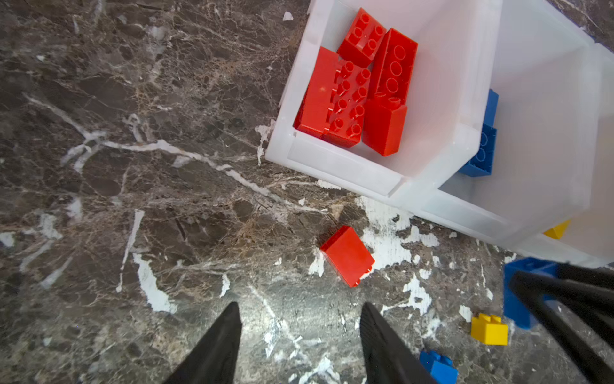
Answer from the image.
1. Move the small yellow brick at (489, 331), not the camera: which way, horizontally, gets it centred in the image?
left
2. If the gripper's fingertips can go 10 centimetres, is the stray blue brick at (438, 364) too far away to reach in a straight line?
yes
